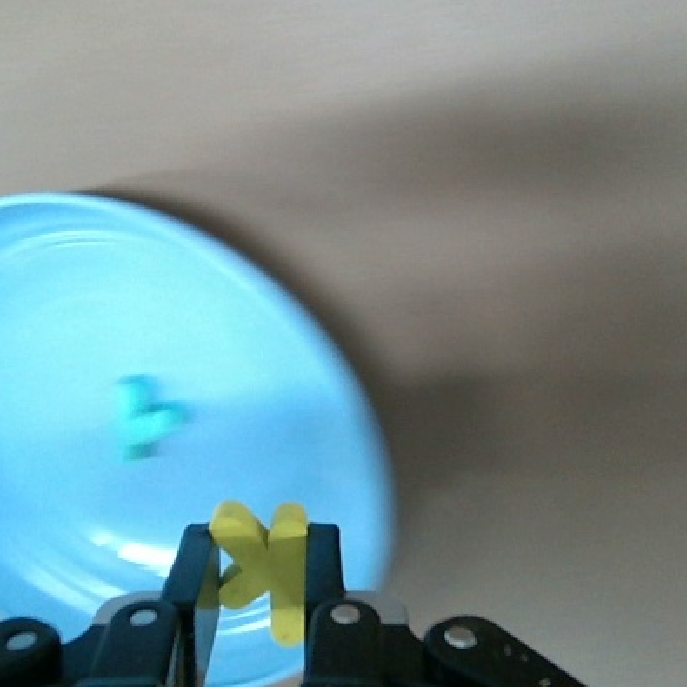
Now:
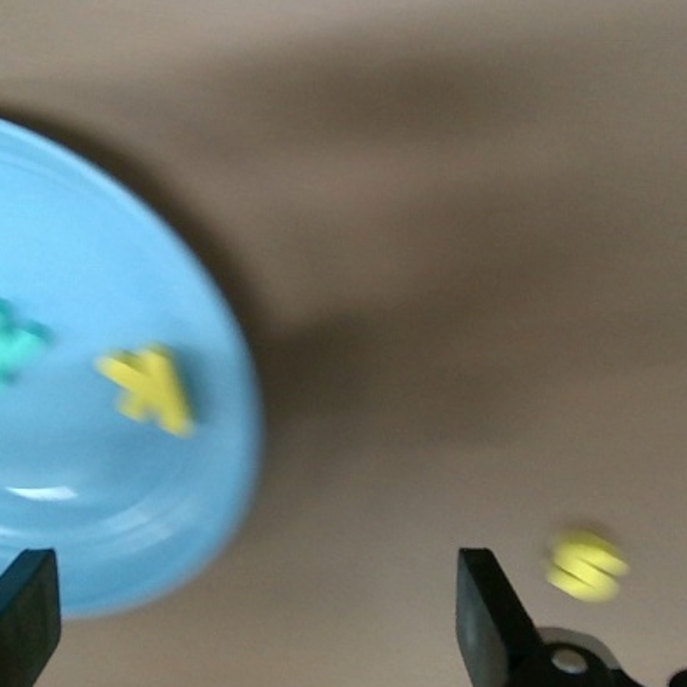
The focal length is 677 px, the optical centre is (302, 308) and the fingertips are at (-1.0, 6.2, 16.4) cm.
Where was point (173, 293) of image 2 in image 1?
[292, 355]
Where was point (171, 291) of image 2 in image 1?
[290, 354]
